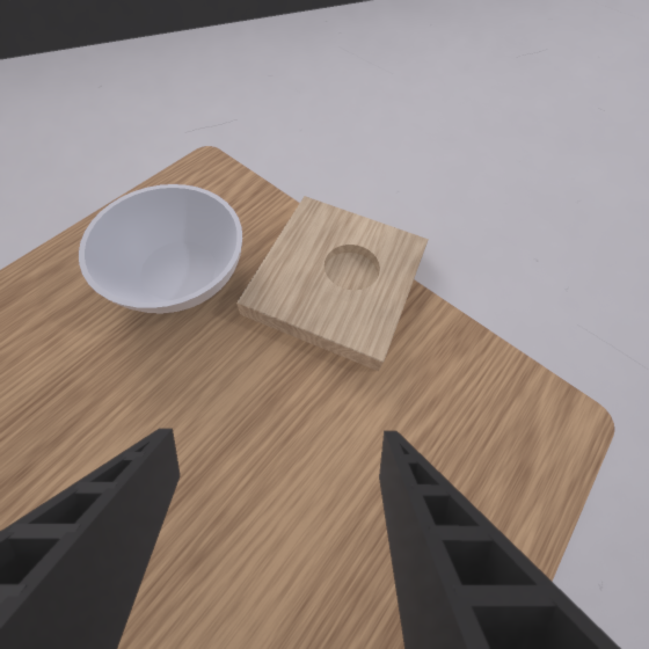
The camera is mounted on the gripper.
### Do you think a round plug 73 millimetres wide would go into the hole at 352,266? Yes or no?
No

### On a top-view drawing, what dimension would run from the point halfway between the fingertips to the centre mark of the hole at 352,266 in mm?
About 126 millimetres

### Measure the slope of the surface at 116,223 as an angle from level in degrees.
About 70 degrees

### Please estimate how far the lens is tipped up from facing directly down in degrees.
About 27 degrees

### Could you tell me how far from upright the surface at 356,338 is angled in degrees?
About 90 degrees

